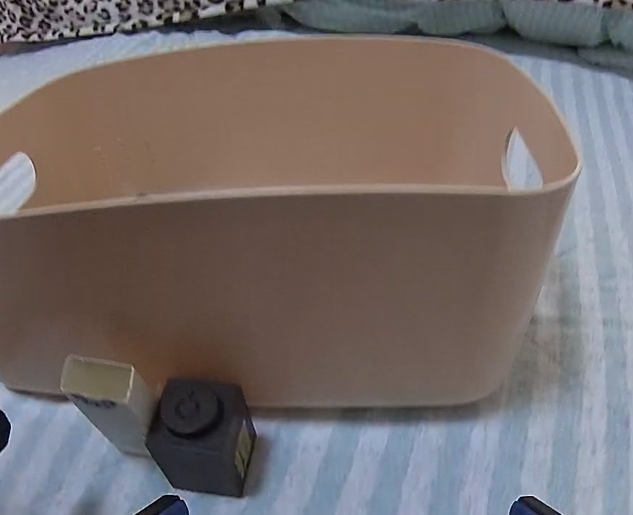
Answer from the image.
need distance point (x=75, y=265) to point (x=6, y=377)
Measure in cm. 10.9 cm
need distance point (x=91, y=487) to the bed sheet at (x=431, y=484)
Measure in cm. 14.5 cm
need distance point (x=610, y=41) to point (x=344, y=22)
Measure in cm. 36.6 cm
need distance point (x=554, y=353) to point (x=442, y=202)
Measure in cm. 14.1 cm
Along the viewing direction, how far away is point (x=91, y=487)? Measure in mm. 205 mm
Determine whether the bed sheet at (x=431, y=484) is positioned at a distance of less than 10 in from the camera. Yes
